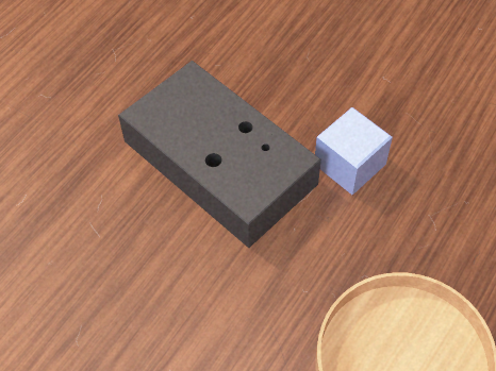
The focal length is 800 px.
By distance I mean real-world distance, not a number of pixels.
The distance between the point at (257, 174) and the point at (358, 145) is 4.9cm.
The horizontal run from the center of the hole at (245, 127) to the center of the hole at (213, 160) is 2.3cm.
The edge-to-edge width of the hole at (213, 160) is 0.8cm.
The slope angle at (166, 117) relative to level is 0°.
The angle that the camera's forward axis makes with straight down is 32°.
